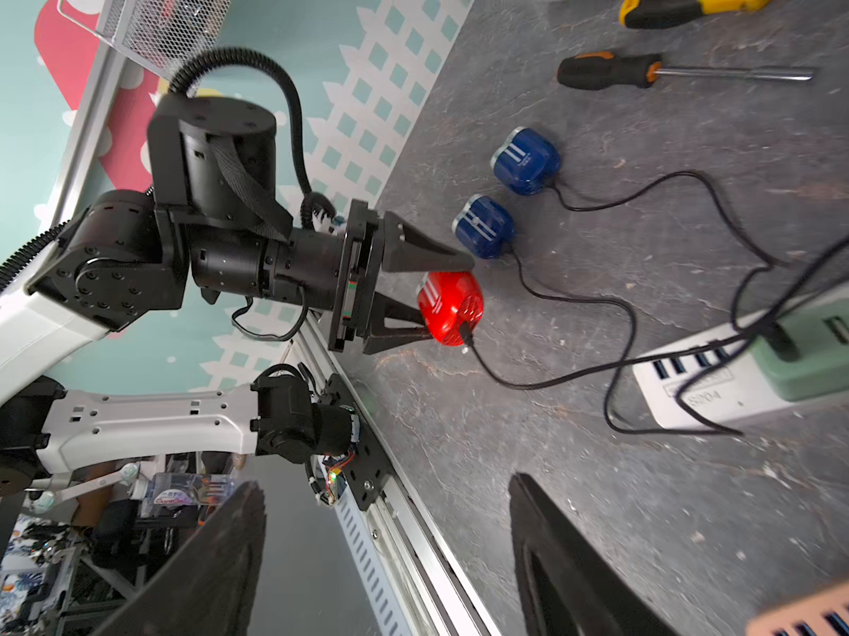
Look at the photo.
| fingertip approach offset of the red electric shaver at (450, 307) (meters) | 0.18 |
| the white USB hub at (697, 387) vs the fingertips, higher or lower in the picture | higher |
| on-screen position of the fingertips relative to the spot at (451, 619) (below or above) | above |
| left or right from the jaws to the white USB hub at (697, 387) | right |
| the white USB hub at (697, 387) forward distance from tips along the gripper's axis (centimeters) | 11 |
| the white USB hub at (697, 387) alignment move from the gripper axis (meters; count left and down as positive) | -0.19, 0.05 |
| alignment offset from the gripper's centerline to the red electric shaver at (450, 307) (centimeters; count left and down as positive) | -5, 3 |
